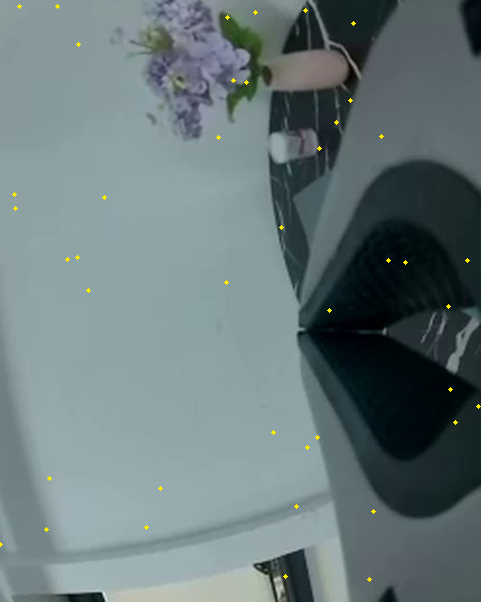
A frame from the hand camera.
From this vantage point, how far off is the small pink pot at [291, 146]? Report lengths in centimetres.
51.7 centimeters
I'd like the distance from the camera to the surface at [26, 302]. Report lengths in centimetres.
73.9 centimeters
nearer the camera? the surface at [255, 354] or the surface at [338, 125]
the surface at [338, 125]
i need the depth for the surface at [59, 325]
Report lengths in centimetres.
74.0 centimeters
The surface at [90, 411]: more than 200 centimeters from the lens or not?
no
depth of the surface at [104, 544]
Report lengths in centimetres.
60.1 centimeters
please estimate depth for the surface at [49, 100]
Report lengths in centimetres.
37.9 centimeters
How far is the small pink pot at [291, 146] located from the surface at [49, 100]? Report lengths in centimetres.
43.4 centimeters
